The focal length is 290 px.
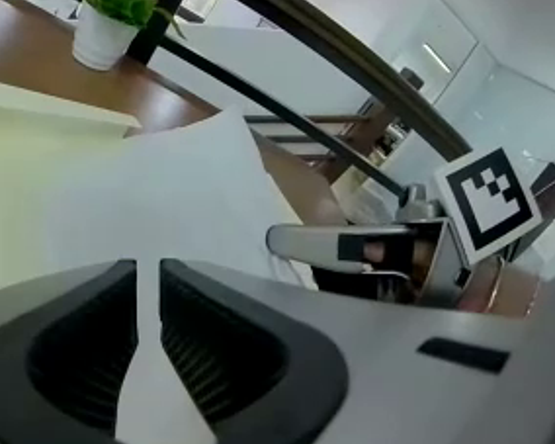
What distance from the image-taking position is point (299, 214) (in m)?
0.52

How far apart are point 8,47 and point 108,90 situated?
0.17 metres

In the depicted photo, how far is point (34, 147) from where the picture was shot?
198mm

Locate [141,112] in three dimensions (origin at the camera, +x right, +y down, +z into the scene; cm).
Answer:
(-19.1, -15.5, 37.9)

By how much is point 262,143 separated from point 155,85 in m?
0.26

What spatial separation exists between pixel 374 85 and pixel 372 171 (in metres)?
0.28

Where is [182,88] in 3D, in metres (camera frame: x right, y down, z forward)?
(-0.180, -0.266, 0.540)

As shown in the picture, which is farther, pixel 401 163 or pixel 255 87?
pixel 401 163

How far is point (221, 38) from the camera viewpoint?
5.493 ft

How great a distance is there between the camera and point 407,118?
760mm

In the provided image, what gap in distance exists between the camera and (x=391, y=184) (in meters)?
0.94

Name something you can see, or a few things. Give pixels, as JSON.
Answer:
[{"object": "paper", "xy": [176, 190]}]

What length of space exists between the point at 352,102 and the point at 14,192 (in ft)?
7.83

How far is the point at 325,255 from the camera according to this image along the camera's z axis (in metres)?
0.24

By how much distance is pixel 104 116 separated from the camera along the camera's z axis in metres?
0.23

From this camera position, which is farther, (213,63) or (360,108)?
(360,108)

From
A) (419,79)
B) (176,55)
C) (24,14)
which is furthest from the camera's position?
(419,79)

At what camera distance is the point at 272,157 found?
60.8 cm
